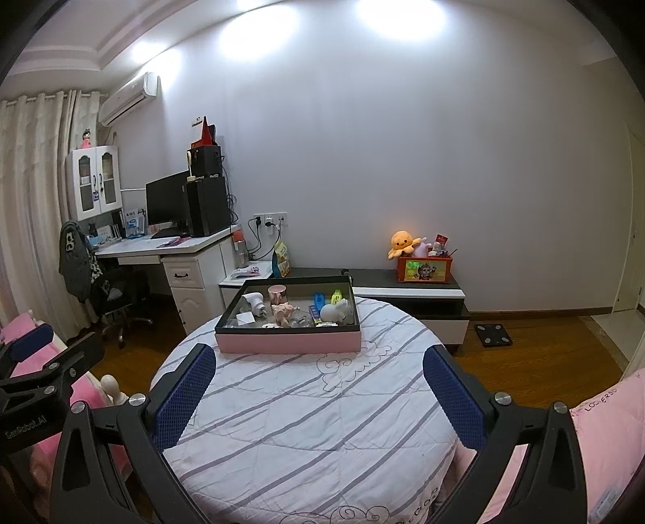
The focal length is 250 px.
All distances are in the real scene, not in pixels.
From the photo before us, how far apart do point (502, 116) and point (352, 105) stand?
1041mm

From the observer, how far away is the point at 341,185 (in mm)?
1483

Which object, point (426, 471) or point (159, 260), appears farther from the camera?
point (159, 260)

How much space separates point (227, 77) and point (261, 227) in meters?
1.219

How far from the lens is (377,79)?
115.9cm

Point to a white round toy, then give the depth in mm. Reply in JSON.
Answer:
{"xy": [333, 311], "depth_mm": 514}

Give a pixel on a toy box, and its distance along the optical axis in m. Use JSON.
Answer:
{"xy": [425, 271], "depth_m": 1.357}

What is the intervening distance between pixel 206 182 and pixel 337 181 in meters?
0.826

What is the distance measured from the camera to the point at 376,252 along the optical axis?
1598mm

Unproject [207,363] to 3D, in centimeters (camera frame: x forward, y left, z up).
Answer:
(9.8, 4.9, -3.9)

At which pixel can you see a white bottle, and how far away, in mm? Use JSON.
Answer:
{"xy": [252, 300], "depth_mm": 568}

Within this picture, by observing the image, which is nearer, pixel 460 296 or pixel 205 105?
pixel 460 296

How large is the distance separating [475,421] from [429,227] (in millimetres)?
1591

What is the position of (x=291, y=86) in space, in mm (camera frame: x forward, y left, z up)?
(1275, 173, 1248)

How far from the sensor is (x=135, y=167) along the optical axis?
1.725m

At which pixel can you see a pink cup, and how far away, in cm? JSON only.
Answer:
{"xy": [277, 294], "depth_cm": 58.7}

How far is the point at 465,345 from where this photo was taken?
1.368 meters

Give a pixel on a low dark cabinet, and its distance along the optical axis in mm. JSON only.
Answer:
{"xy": [408, 288], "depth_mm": 1332}

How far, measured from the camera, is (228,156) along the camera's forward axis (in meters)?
1.542

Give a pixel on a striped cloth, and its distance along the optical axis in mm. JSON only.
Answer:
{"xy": [305, 418], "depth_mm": 314}

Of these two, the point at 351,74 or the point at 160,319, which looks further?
the point at 160,319

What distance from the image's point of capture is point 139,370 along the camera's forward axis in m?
1.282

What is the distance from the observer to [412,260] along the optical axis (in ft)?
4.444
